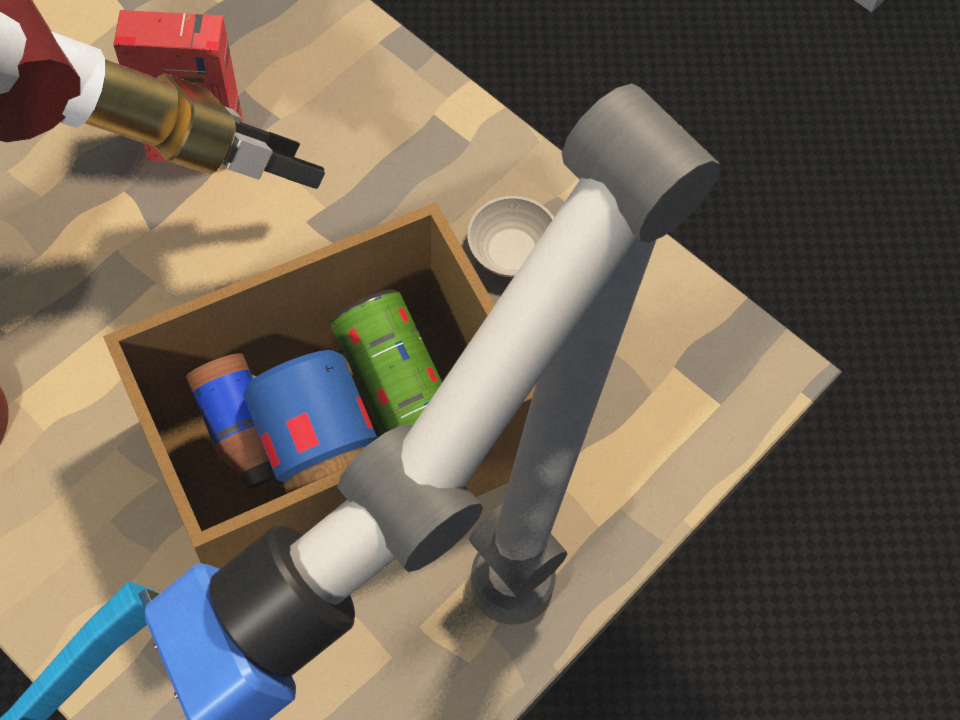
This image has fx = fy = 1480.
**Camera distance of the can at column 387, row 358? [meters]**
1.24 m

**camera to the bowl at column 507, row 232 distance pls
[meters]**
1.45 m

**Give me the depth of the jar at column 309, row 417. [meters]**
1.17 m

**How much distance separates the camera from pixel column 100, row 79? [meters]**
1.17 m

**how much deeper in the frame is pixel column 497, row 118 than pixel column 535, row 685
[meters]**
0.26 m

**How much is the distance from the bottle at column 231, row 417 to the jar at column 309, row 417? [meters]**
0.09 m

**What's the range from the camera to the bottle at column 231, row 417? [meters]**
1.22 m

